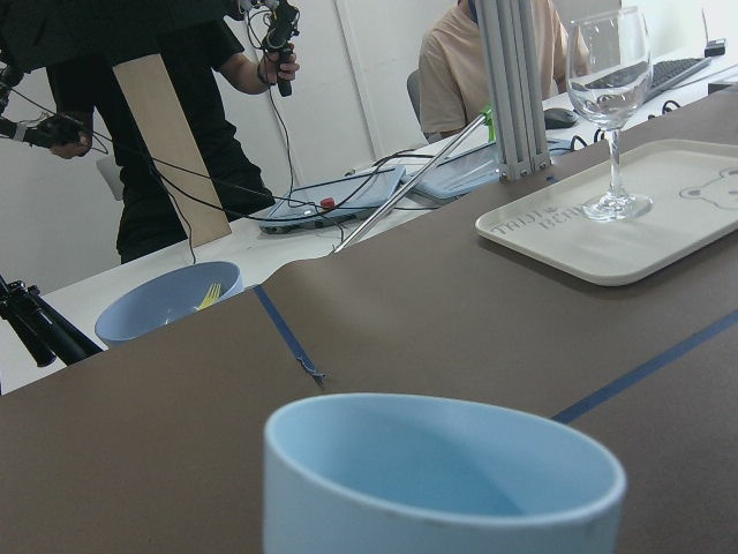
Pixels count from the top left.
[request] What is the distance between the point at 234,379 and the point at 93,504, measured point to point?
[1] 9.4 inches
[2] 5.7 inches
[reply] [2]
[request] Does the point at 369,144 sit beyond the 200 inches mark from the camera?
[1] Yes
[2] No
[reply] [2]
[request] By what amount is the point at 234,379 deeper than the point at 572,364?
[1] 3.9 inches
[2] 7.3 inches
[reply] [1]
[request] What is the distance between the camera and the point at 570,67?
[1] 35.1 inches
[2] 11.6 inches
[3] 20.2 inches
[reply] [3]
[request] Looking at this photo, what's the depth of the point at 93,504?
[1] 2.1 inches
[2] 4.0 inches
[3] 7.8 inches
[4] 15.2 inches
[reply] [4]
[request] Length of the straight line joining the point at 570,67 and the point at 160,219?
[1] 45.4 inches
[2] 29.8 inches
[3] 19.5 inches
[4] 69.2 inches
[reply] [1]
[request] From the camera, how far is the point at 565,431?
[1] 6.8 inches
[2] 21.9 inches
[3] 12.2 inches
[reply] [1]
[request] How far does the point at 160,219 lie from the point of view of this shot?
[1] 16.3 inches
[2] 30.0 inches
[3] 55.1 inches
[reply] [3]
